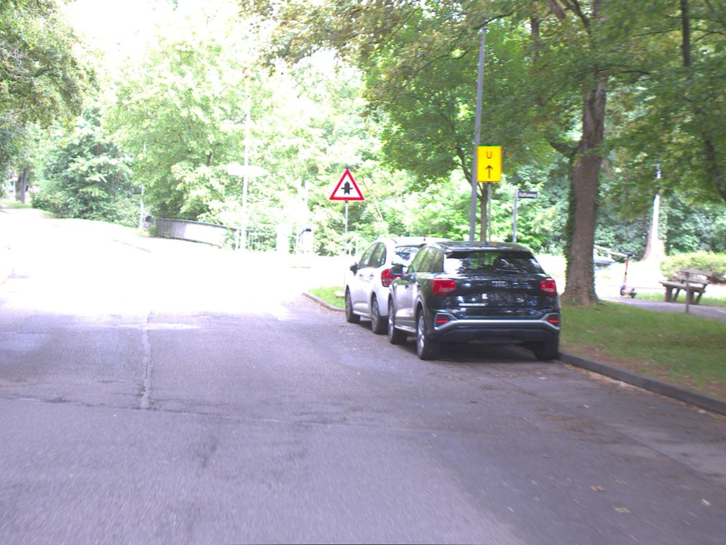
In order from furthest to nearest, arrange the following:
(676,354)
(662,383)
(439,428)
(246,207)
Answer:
(246,207), (676,354), (662,383), (439,428)

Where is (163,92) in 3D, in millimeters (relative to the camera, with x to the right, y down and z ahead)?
(-9602, -8590, 74601)

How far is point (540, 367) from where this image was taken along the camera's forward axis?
63.4ft

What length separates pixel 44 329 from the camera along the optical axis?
24490mm

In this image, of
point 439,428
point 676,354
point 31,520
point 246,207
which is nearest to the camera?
point 31,520

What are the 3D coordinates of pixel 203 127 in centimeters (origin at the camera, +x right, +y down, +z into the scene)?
(-766, -694, 7475)

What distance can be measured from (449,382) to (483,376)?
99cm

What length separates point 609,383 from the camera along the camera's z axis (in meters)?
17.3

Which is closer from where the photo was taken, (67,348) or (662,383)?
(662,383)

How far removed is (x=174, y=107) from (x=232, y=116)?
4.26 meters

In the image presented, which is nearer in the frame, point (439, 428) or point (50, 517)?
point (50, 517)

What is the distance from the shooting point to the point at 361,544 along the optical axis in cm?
796

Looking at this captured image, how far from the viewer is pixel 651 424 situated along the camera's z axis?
525 inches

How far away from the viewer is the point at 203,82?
235ft

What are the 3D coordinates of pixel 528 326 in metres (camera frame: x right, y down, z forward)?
(2.06, 0.66, 19.30)

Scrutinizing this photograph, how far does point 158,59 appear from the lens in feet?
246

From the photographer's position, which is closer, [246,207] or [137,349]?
[137,349]

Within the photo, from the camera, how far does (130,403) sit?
14.8 meters

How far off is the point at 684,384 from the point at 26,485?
8308 mm

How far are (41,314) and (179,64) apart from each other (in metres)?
47.2

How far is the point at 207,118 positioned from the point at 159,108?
3.40m

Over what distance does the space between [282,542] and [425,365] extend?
38.1ft

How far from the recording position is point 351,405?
48.5ft
